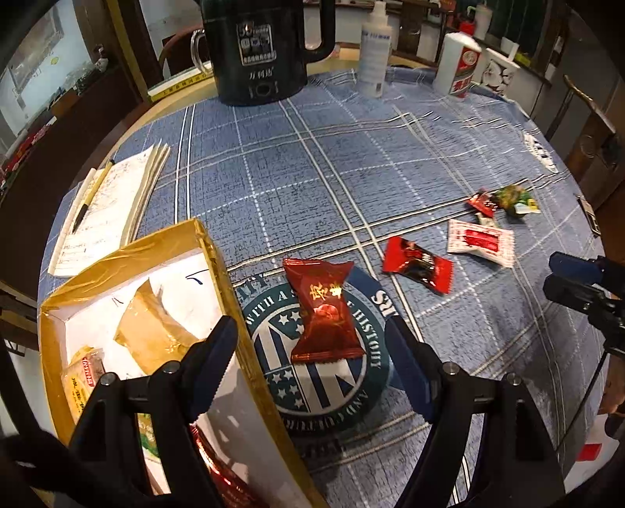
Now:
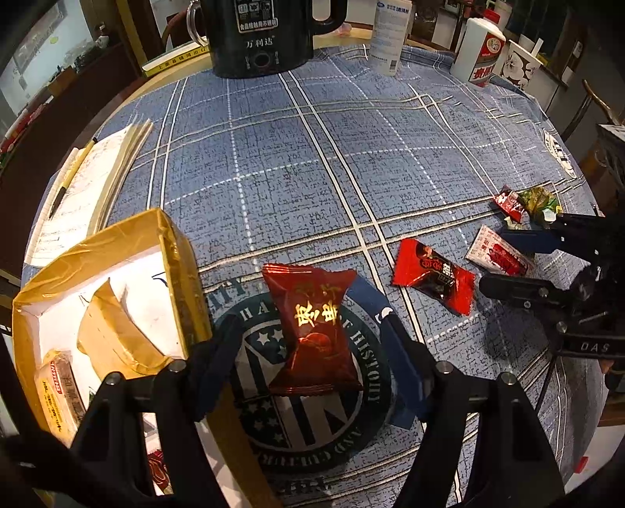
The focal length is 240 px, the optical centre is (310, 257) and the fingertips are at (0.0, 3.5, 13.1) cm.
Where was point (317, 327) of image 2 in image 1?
[326, 300]
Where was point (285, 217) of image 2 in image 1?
[295, 225]
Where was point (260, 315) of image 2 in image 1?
[280, 301]
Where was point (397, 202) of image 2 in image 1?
[385, 209]
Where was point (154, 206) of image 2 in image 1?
[181, 219]
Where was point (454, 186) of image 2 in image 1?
[433, 192]
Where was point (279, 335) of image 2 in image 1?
[296, 316]
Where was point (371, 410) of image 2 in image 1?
[374, 374]
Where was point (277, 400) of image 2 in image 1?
[296, 369]
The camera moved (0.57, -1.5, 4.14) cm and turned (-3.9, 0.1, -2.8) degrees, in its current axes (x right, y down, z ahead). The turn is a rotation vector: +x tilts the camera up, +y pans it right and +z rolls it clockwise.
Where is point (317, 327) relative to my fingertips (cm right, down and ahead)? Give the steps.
Match in image 1: (326, 300)
Lens distortion: small
Without the rotation = (326, 300) rotated by (3.9, -0.1, 2.8) degrees = (324, 284)
Shift in y = 284 - 327 = -43 px
Pixels from centre = 284 - 257 = 27 px
Depth = (focal length · move down - pixels from centre · move ahead) / shift = (240 · (-1.5) - 27 · 4.14) / (-43) = (-360 - 111.78) / (-43) = -471.78 / (-43) = 11.0 cm
Right of the camera = (x - centre x) · depth / focal length = (317 - 310) · 11.0 / 240 = 0.3 cm
Down from the camera = (y - centre y) · depth / focal length = (327 - 257) · 11.0 / 240 = 3.2 cm
From the fingertips = (right, down, depth) - fingertips = (0.3, 3.2, 11.0) - (0.0, 3.5, 13.1) = (0.3, -0.3, -2.1) cm
Is that point where the fingertips would close? yes
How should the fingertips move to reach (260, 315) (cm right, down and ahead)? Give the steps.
Match in image 1: (280, 301)
Lens distortion: small
Without the rotation = (280, 301) rotated by (3.9, -0.1, 2.8) degrees = (278, 283)
Shift in y = 283 - 315 = -32 px
Pixels from centre = 283 - 257 = 26 px
Depth = (focal length · move down - pixels from centre · move ahead) / shift = (240 · (-1.5) - 26 · 4.14) / (-32) = (-360 - 107.64) / (-32) = -467.64 / (-32) = 14.6 cm
Right of the camera ≈ -3.2 cm
Down from the camera ≈ 3.6 cm
From the fingertips = (right, down, depth) - fingertips = (-3.2, 3.6, 14.6) - (0.0, 3.5, 13.1) = (-3.2, 0.1, 1.5) cm
Is that point where the fingertips would close? maybe
